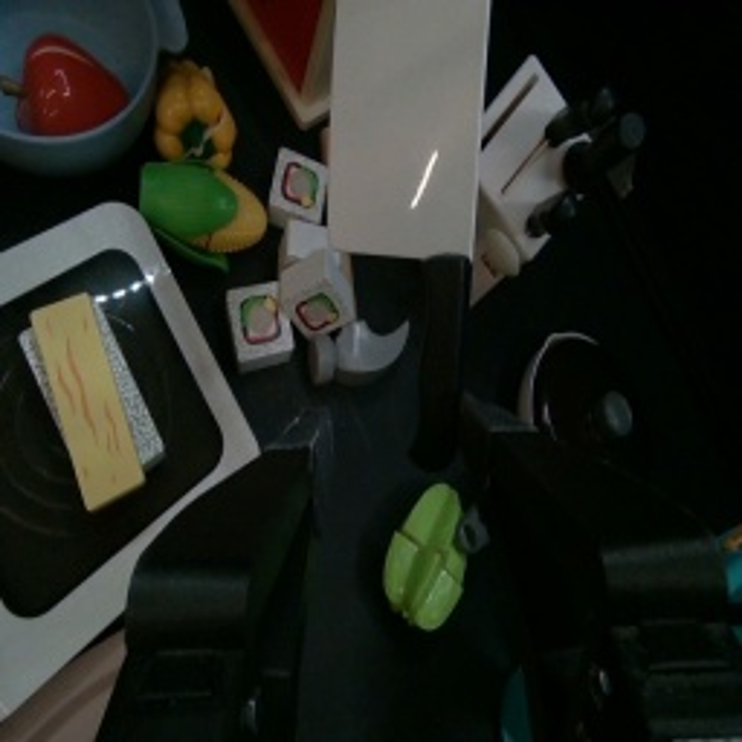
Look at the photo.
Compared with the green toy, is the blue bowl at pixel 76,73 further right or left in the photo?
left
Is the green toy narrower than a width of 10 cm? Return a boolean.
true
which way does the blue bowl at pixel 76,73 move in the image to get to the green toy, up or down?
down
